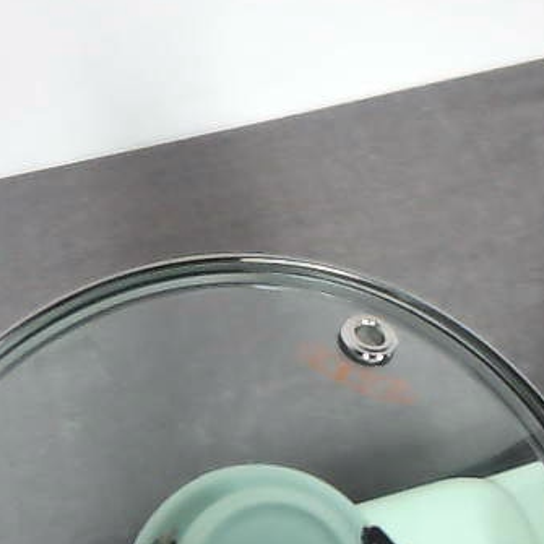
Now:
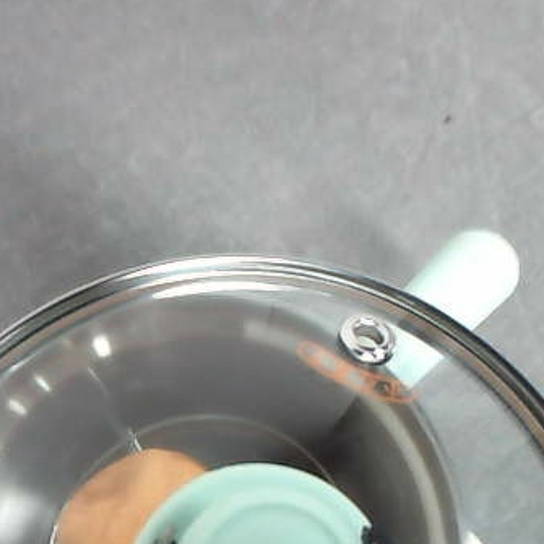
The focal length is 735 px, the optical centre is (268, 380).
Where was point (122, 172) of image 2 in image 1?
out of view
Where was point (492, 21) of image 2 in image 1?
out of view
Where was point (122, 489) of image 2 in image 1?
out of view
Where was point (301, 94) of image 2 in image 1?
out of view
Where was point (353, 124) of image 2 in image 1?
out of view
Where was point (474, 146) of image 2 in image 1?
out of view
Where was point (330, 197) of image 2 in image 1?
out of view
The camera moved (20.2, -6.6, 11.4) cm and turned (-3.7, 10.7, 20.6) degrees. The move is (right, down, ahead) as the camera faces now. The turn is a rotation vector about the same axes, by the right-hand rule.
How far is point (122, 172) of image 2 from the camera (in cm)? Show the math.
Match in image 1: out of view, so can't triangulate
Estimated depth ≈ 42.6 cm
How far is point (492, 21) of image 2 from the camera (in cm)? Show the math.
Match in image 1: out of view, so can't triangulate
Estimated depth ≈ 48.6 cm
